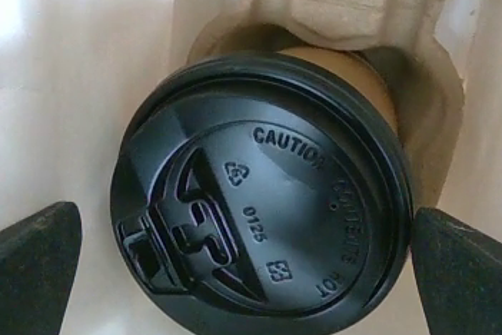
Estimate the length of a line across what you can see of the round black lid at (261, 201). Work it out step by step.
Physical span ≈ 6.9 cm
Opposite edges: (110, 201), (411, 201)
Apparent span = 411 − 110 = 301 px
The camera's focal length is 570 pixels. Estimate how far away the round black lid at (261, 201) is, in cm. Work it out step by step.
Distance from the camera = focal length × physical span ÷ apparent span = 570 × 6.9 ÷ 301 = 13.1 cm
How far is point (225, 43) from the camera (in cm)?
17.1
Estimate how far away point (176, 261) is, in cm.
13.2
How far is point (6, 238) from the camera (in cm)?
11.2
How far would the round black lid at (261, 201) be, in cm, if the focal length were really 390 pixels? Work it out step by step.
Distance from the camera = focal length × physical span ÷ apparent span = 390 × 6.9 ÷ 301 = 8.9 cm
